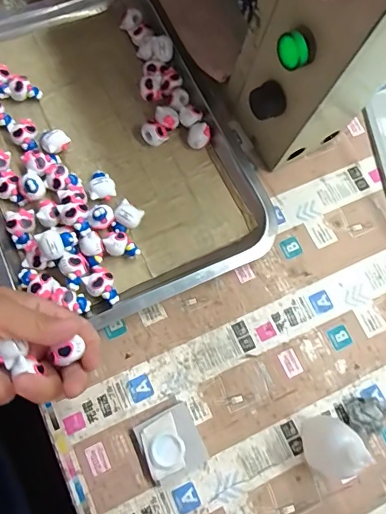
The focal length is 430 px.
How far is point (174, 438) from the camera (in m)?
0.360
